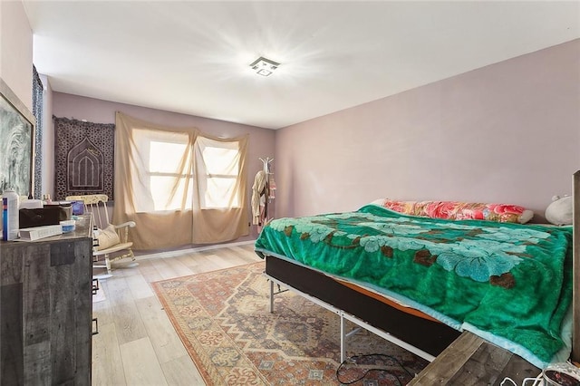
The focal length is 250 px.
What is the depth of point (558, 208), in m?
2.029
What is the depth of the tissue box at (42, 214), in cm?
125.2
